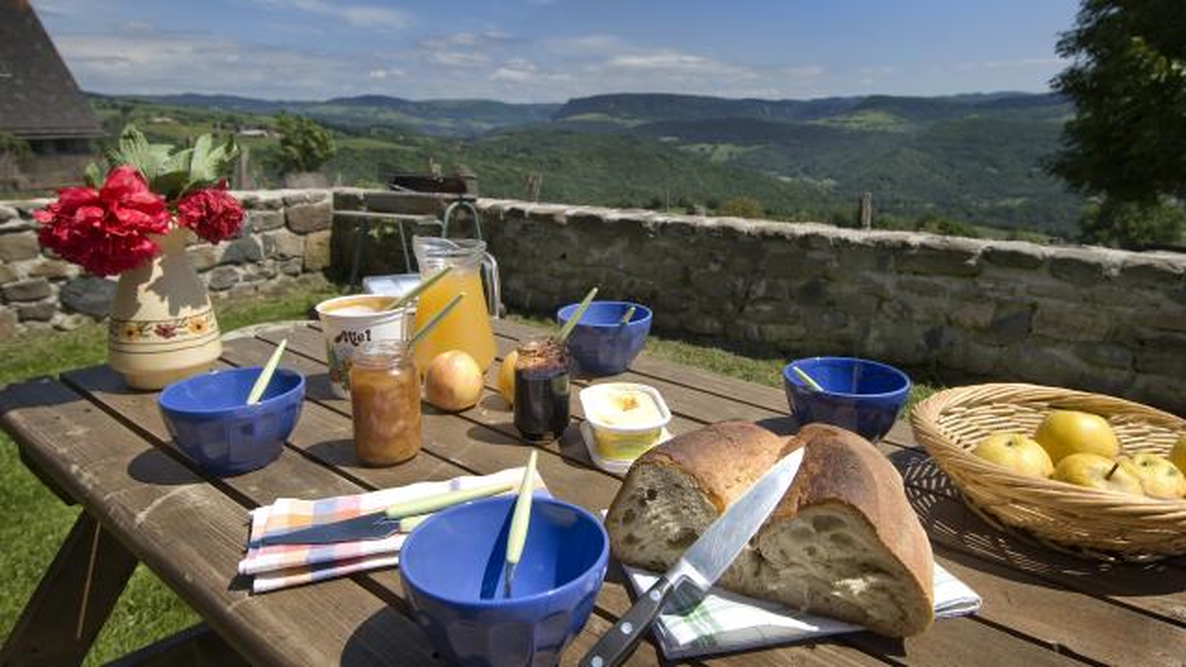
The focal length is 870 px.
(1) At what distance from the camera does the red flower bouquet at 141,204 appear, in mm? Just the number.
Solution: 923
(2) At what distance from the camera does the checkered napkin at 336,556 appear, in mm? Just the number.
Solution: 654
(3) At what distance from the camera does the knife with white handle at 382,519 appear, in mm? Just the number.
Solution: 704
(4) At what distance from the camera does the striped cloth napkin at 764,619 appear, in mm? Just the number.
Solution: 590
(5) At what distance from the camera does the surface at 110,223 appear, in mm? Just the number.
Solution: 902
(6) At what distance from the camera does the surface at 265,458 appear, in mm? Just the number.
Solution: 828
